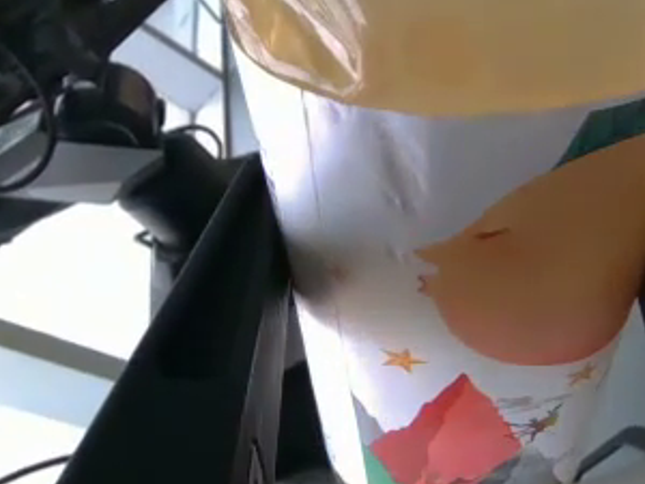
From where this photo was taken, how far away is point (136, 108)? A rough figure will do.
Maybe 55 centimeters.
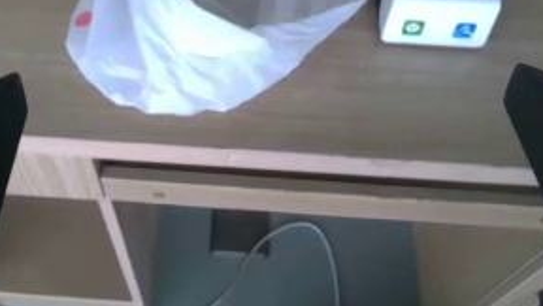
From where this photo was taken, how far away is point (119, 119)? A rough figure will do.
Maybe 48 centimeters.
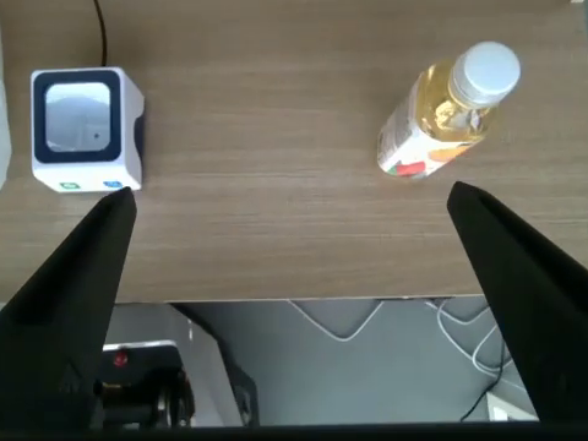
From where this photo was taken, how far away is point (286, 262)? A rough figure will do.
Maybe 39 centimeters.
